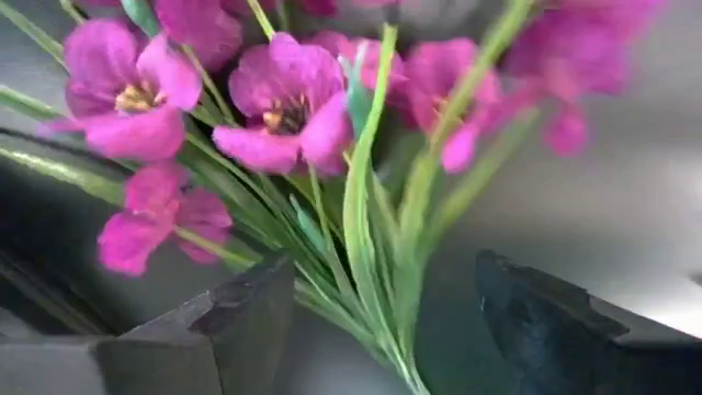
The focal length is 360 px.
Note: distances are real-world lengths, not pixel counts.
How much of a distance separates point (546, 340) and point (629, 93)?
0.299 feet

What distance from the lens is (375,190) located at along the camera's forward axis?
0.12m

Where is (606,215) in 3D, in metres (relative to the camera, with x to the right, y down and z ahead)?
(0.104, 0.006, 0.146)

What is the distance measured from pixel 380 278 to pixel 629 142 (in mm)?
103

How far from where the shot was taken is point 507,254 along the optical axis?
148 millimetres

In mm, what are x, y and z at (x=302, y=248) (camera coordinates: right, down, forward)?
(-18, 17, 127)

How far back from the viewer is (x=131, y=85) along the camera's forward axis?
0.296ft

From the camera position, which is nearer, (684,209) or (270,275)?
(270,275)

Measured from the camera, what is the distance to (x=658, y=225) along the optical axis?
0.15 metres

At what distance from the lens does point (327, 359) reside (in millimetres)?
174

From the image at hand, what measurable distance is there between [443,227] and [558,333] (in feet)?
0.22

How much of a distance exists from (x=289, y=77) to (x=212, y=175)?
1.65 inches

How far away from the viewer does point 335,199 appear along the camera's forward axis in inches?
4.58

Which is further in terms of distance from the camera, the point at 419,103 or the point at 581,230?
the point at 581,230

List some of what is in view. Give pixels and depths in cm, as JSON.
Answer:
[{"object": "purple flowers", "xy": [274, 99], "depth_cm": 9.7}]

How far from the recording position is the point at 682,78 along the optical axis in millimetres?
115

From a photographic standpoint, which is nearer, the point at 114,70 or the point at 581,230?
the point at 114,70

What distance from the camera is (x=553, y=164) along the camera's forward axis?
0.414 feet
